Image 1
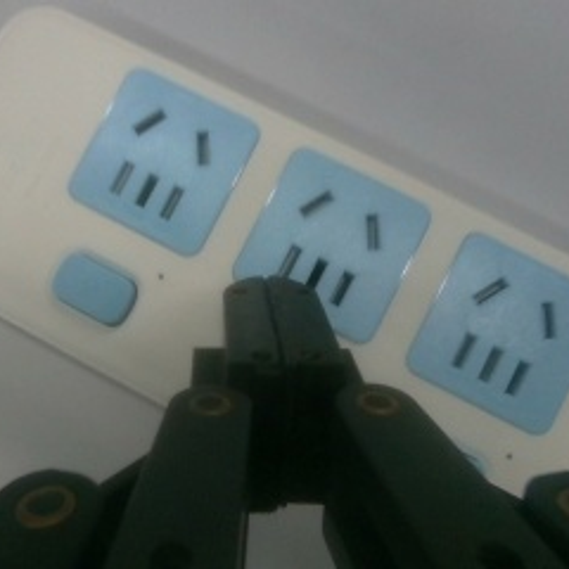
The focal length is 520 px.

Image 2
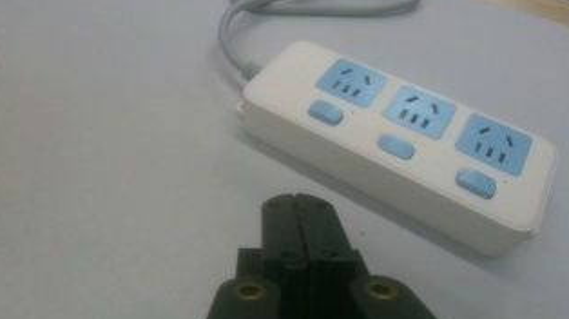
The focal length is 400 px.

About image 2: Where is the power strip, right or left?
right
